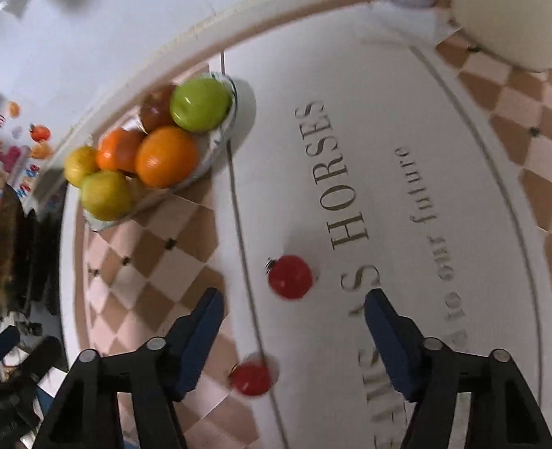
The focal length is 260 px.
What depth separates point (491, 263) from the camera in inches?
5.44

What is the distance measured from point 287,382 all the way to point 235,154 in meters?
0.212

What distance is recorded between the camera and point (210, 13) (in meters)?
0.278

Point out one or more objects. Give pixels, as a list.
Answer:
- glass bowl (229, 119)

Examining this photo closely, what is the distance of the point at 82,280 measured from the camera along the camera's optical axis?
315 millimetres

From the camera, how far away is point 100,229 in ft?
0.902

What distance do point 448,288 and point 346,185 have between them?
0.113 metres

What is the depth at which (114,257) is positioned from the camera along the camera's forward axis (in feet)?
0.942

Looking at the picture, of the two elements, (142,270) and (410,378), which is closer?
(410,378)

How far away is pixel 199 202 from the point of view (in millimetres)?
248

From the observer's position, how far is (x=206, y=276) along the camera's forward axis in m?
0.225

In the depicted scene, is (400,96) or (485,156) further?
(400,96)

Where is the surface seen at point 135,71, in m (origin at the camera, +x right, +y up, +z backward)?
(-0.244, 0.259, -0.331)

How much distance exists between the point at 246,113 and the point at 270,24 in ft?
0.593

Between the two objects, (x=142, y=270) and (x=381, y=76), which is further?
(x=142, y=270)

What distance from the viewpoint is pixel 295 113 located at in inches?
9.14

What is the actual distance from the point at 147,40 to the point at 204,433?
528mm

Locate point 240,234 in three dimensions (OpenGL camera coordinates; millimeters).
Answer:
(-31, -8, -221)
